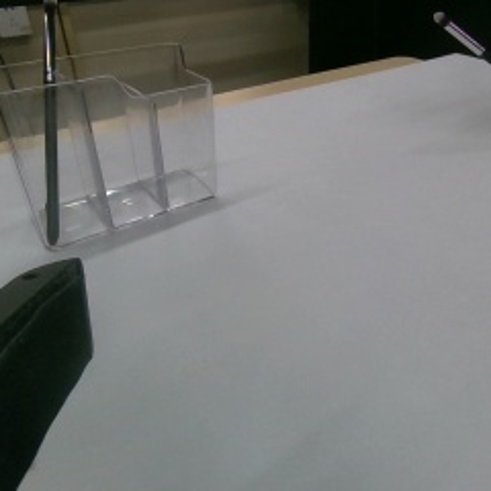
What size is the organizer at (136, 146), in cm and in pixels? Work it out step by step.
Physical span ≈ 12.6 cm
Opposite edges: (14, 161), (212, 93)
Span in pixels = √((212 − 14)² + (161 − 93)²) = 209 px
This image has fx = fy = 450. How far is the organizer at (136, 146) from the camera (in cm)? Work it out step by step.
Depth = focal length × physical span / span in pixels = 450 × 12.6 / 209 = 27.1 cm
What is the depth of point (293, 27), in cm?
188.0
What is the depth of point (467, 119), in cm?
46.7
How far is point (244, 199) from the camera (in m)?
0.34
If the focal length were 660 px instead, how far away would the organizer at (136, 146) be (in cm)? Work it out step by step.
Depth = focal length × physical span / span in pixels = 660 × 12.6 / 209 = 39.8 cm
